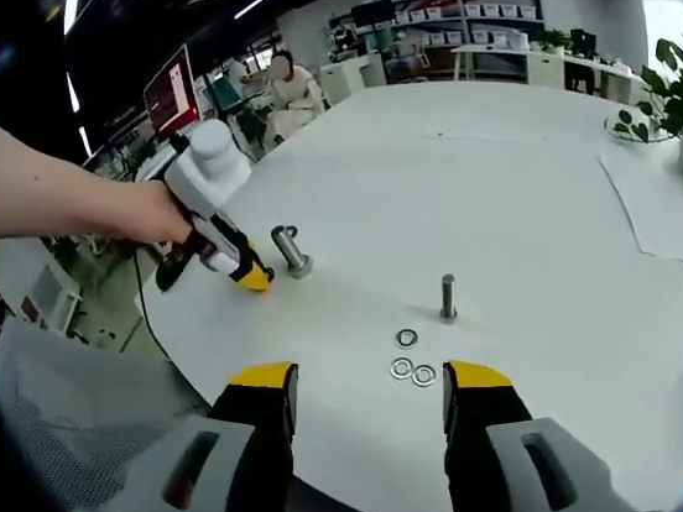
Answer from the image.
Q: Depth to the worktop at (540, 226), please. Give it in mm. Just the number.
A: 246
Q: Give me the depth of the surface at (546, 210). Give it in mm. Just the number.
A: 257
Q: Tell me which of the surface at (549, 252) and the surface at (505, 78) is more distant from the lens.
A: surface at (505, 78)
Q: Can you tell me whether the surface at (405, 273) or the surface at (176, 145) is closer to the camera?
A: surface at (176, 145)
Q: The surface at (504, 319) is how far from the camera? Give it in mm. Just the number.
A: 198
